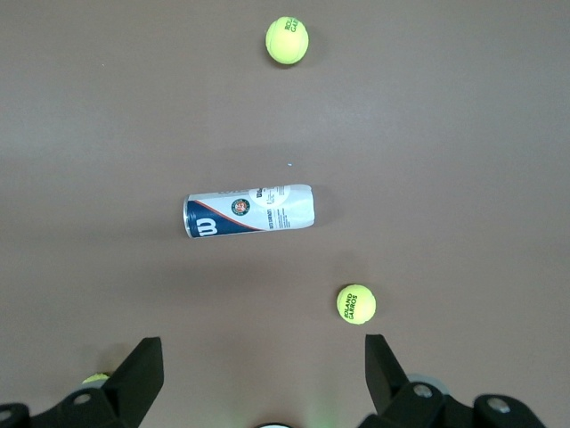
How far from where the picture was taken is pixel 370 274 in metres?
0.643

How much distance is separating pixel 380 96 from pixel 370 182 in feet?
0.488

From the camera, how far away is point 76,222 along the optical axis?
63.2cm

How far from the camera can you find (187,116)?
60.3 centimetres

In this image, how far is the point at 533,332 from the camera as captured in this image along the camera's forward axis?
2.159 ft

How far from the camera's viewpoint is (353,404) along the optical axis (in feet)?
2.244

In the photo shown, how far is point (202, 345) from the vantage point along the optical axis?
0.667 meters

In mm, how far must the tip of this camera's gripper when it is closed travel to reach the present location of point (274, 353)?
546

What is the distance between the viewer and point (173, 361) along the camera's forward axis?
26.50 inches

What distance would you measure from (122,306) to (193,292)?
5.59 inches

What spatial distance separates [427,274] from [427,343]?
14.0cm

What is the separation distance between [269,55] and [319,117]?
0.440ft

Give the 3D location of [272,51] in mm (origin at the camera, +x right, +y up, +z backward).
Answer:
(-24, 262, -548)

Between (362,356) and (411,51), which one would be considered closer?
(411,51)

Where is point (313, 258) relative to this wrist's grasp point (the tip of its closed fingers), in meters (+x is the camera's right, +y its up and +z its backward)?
(0.059, -0.019, -0.476)

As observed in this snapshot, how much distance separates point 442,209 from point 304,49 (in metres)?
0.368

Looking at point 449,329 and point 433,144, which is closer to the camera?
point 433,144

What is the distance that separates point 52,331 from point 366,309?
0.602 metres

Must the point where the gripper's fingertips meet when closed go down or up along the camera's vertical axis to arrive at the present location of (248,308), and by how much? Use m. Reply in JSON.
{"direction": "down", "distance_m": 0.116}

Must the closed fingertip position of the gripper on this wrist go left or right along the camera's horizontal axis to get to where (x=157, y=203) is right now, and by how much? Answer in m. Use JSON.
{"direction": "left", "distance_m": 0.226}

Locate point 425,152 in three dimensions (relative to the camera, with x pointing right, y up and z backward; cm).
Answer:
(24.5, 11.1, -60.9)

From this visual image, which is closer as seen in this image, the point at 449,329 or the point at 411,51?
the point at 411,51

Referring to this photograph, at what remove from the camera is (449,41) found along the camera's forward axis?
58.0 cm

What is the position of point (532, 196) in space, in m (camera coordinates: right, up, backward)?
(0.444, 0.034, -0.619)

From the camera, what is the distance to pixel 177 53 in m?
0.587
